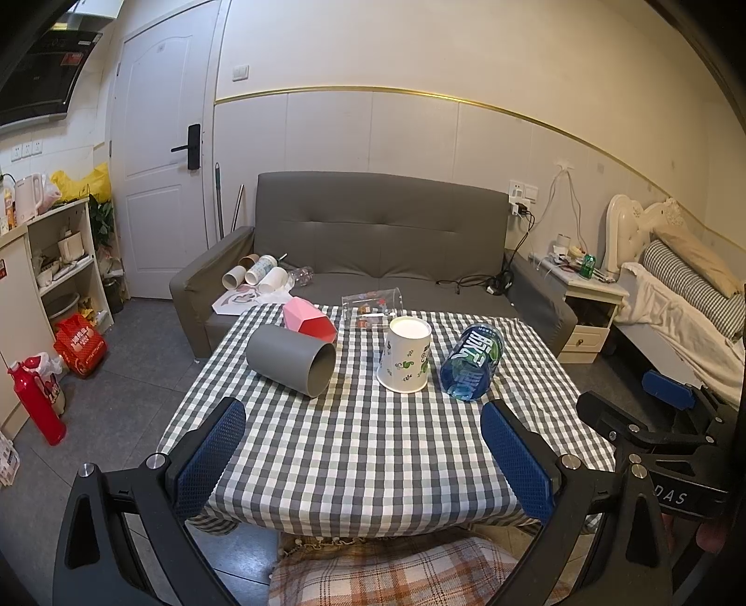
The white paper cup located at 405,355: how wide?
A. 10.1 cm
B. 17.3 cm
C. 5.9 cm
C
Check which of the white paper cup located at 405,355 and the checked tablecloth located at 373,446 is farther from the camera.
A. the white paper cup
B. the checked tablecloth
A
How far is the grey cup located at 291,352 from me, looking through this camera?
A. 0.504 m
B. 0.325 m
B
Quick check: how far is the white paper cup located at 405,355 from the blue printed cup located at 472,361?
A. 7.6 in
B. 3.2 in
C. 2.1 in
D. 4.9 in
B
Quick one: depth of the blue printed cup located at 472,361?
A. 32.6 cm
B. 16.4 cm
A
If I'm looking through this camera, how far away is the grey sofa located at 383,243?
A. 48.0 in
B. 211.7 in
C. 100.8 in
A
